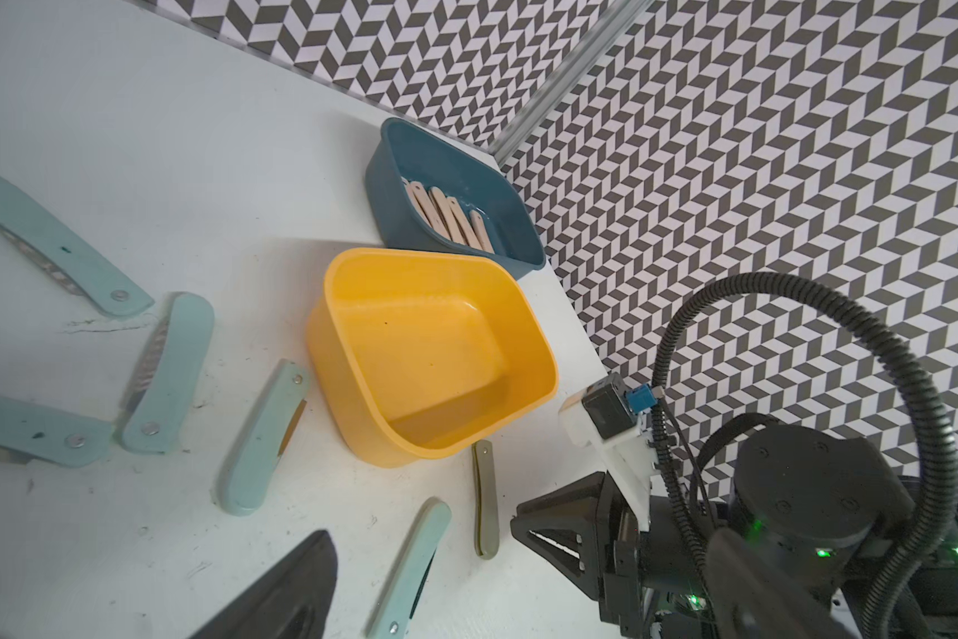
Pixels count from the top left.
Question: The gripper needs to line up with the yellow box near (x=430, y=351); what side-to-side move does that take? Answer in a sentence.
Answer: Measured sideways from the fingers, the position of the yellow box is 77 millimetres to the left.

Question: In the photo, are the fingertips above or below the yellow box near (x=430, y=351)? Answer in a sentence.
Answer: In the photo, the fingertips are below the yellow box near (x=430, y=351).

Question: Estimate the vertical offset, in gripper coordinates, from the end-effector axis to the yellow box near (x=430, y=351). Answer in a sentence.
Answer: The TCP, moving up or down in the end effector's frame to center on the yellow box near (x=430, y=351), needs to go 110 millimetres down.

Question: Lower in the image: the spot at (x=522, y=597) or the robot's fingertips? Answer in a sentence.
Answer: The spot at (x=522, y=597) is lower in the image.

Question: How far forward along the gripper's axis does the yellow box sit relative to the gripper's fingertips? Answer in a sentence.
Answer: The yellow box lies ahead of the gripper tips, along the gripper axis, by 277 millimetres.

